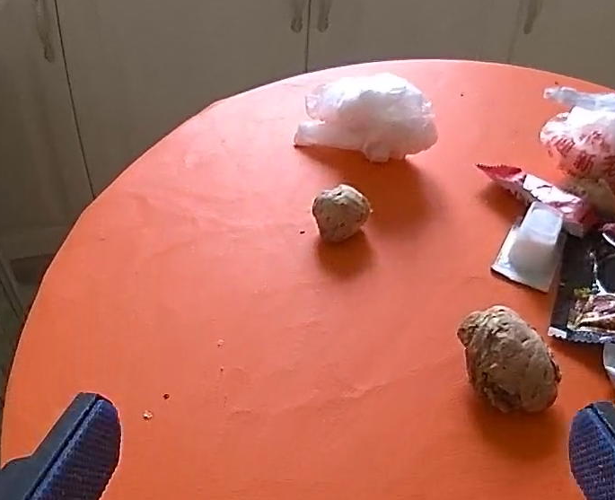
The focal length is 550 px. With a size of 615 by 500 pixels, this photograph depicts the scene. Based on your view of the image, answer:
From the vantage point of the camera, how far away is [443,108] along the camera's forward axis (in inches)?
17.64

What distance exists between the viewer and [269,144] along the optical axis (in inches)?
15.52

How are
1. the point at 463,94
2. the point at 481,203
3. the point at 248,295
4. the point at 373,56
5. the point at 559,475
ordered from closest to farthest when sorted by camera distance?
1. the point at 559,475
2. the point at 248,295
3. the point at 481,203
4. the point at 463,94
5. the point at 373,56

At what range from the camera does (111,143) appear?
106.1 centimetres

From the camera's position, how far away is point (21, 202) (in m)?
1.089

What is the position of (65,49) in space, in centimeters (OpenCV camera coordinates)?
(-43.6, -35.0, 90.8)

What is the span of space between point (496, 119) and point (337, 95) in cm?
14.1

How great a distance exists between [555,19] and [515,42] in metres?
0.114

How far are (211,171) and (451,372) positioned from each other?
201mm

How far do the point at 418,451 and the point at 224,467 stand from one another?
0.276 ft

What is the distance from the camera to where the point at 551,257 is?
0.318m

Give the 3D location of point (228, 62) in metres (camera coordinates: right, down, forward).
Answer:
(-0.150, -0.346, 1.015)

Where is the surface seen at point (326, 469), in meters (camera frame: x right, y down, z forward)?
(0.007, 0.093, 0.230)

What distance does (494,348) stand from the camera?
0.243 m

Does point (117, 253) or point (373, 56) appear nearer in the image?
point (117, 253)

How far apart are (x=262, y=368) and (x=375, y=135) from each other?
19.3 cm

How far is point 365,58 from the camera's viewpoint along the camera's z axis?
3.533 feet

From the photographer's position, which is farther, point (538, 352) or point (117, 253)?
point (117, 253)

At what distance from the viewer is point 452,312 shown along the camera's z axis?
0.963ft

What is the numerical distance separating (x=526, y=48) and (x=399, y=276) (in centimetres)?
105.1

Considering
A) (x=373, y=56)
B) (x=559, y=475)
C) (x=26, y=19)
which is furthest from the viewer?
(x=373, y=56)

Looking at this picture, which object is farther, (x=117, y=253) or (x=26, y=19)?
(x=26, y=19)

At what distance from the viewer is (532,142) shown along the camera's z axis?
42.0cm
